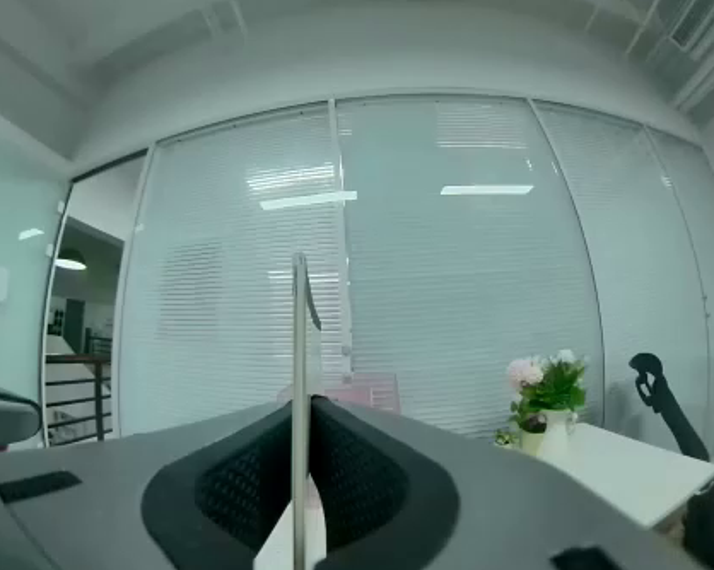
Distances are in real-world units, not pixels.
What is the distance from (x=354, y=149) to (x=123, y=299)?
136.3 cm

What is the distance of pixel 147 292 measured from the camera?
97.3 cm

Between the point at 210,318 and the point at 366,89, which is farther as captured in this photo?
the point at 366,89

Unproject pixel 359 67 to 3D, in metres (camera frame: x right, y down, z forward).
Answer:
(0.063, -1.273, 1.229)

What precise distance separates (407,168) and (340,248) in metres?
0.48

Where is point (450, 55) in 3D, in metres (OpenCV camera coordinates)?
(0.648, -1.410, 1.256)

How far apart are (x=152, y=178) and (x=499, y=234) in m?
1.81

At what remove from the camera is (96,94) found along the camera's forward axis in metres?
1.31

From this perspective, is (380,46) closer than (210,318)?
No

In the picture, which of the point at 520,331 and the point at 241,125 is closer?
the point at 520,331

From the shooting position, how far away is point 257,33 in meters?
1.35

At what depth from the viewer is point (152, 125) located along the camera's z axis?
1184mm

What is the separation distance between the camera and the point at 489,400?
34.65 inches

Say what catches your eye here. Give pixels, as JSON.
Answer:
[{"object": "notebook", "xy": [299, 342]}]

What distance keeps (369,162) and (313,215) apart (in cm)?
36.2

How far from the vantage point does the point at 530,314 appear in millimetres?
938

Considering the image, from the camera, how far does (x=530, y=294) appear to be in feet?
3.13

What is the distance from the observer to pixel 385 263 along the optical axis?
998 millimetres
